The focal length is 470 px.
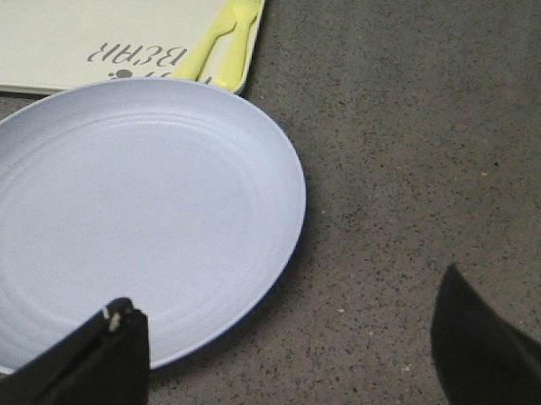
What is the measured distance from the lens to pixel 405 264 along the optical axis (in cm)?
28.8

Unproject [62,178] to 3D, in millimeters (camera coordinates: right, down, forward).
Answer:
(-144, -17, 329)

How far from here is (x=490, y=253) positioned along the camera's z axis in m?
0.292

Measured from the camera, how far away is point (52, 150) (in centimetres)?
33.9

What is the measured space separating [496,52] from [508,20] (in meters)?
0.061

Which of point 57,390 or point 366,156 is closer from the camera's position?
point 57,390

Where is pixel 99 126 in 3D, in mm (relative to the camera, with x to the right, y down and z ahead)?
(-127, -57, 352)

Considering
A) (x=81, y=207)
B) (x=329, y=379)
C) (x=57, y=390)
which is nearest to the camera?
(x=57, y=390)

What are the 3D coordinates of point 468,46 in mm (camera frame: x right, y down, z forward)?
(181, -144, 431)

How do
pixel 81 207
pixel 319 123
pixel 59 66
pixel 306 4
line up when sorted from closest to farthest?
pixel 81 207
pixel 319 123
pixel 59 66
pixel 306 4

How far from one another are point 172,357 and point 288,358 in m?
0.065

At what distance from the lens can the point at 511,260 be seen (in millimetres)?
289

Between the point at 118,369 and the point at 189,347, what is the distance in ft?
0.426

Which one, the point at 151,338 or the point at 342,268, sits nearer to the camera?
the point at 151,338

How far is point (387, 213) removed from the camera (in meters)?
0.313

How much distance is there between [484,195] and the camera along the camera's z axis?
0.321 m

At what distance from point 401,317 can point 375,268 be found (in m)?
0.034

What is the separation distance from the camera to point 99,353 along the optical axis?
0.091m

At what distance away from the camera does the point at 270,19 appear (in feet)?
1.516

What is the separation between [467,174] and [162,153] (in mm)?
219

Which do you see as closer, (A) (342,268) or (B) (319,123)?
(A) (342,268)

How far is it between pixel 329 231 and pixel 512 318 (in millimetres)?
116

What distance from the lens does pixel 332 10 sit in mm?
472
